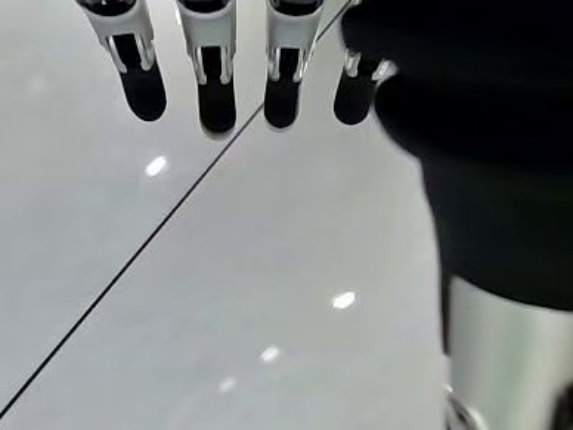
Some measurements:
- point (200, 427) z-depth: 24.6 in
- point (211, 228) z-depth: 29.3 in
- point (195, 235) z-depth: 28.6 in
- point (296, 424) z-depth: 26.8 in
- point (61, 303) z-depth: 23.8 in
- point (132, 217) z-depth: 27.3 in
